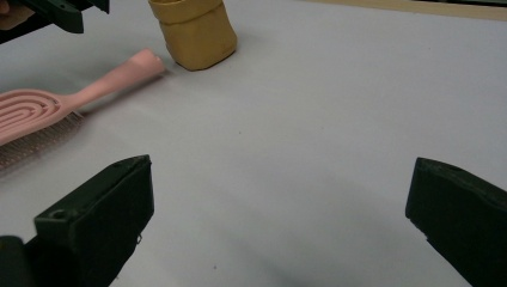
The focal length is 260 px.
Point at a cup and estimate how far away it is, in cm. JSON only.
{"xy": [195, 30], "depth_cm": 27.4}
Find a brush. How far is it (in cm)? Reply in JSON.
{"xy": [42, 113], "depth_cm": 24.7}
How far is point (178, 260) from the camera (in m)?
0.160
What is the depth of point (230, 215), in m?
0.175
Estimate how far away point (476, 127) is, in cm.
18.9
